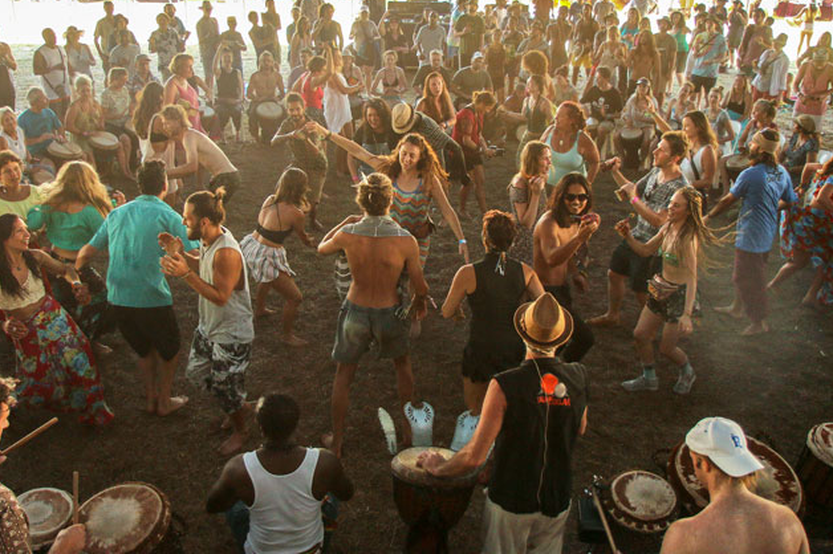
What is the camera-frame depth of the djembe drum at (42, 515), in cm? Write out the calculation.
Opposite edges: (34, 488), (50, 544)
Physical size parallel to the image plane ≈ 27.2 cm
Size in the image = √((50 − 34)² + (544 − 488)²) = 58 px
Focal length ≈ 690 px
Depth = focal length × physical size ÷ size in the image = 690 × 27.2 ÷ 58 = 323.6 cm
